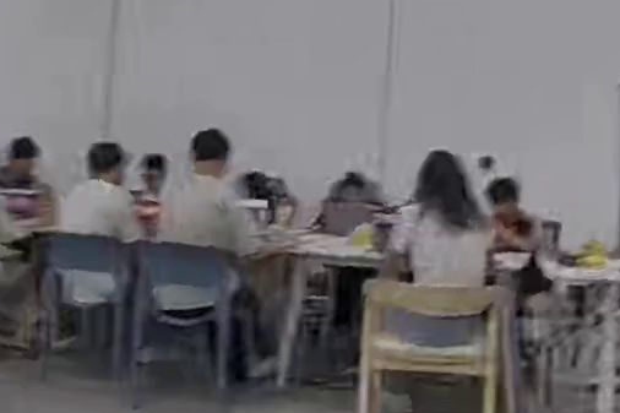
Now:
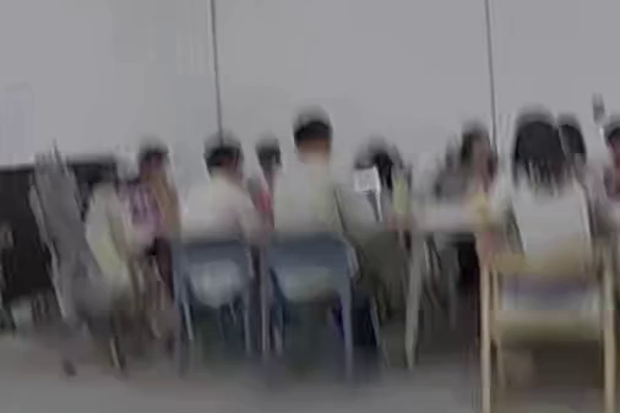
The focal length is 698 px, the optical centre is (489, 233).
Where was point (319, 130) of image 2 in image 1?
[216, 146]
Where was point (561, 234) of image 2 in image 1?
[458, 269]
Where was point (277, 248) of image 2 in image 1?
[157, 258]
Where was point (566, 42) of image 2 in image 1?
[463, 93]
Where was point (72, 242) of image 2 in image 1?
out of view
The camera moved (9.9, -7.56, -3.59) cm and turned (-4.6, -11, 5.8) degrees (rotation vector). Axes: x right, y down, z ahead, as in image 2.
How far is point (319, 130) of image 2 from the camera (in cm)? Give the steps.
In image 1: (216, 146)
Lens distortion: too large to triangulate
Depth by eye ≈ 342.5 cm
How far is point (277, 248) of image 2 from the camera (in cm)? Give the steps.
In image 1: (157, 258)
Lens distortion: too large to triangulate
Depth by eye ≈ 315.1 cm
